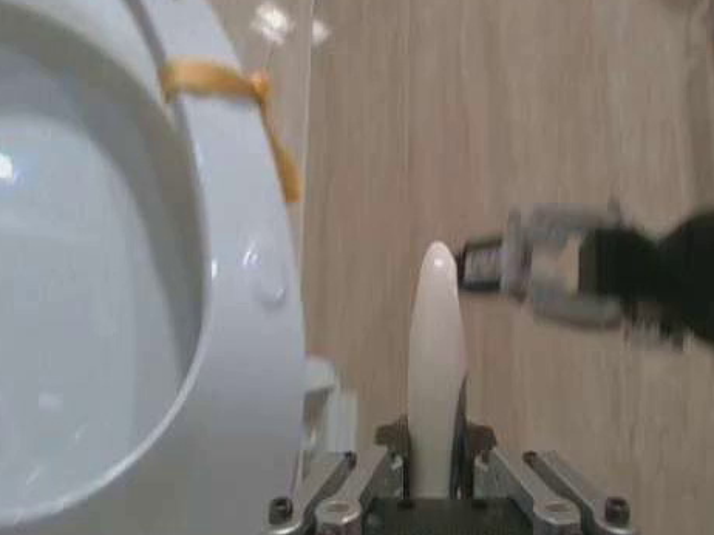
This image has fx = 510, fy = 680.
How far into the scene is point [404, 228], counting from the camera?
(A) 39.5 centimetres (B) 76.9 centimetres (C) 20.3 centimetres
B
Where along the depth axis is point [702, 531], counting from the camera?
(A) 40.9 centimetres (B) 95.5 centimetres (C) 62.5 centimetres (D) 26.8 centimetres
A
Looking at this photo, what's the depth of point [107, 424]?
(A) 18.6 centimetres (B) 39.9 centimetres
B
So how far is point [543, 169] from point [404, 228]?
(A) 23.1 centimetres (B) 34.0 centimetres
A
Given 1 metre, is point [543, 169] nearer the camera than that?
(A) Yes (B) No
A
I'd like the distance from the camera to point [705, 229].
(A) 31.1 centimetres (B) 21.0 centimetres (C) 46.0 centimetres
B
